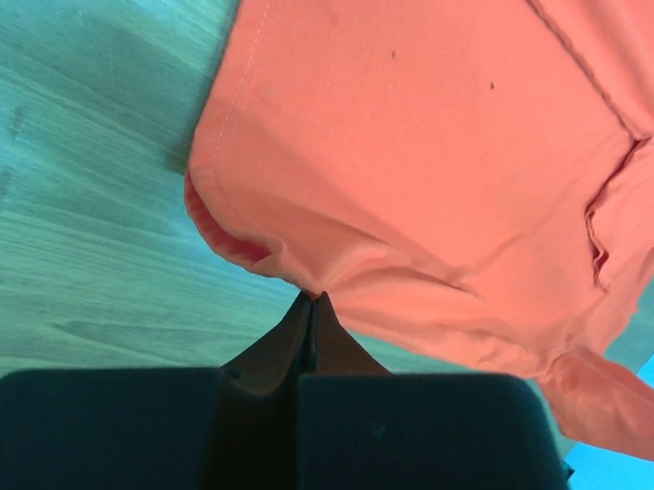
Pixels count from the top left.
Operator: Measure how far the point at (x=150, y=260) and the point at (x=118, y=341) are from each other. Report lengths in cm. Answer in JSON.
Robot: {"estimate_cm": 5.6}
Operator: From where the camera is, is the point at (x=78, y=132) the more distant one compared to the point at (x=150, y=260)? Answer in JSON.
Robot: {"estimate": false}
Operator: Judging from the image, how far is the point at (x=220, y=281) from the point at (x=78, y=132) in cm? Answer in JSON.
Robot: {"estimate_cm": 11.0}
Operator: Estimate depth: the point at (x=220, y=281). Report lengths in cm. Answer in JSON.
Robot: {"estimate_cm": 24.7}
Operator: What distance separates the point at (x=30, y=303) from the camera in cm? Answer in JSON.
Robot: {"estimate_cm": 20.3}
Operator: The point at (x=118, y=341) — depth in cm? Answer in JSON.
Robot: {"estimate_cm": 23.4}
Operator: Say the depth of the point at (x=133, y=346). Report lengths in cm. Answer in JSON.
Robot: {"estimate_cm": 24.1}
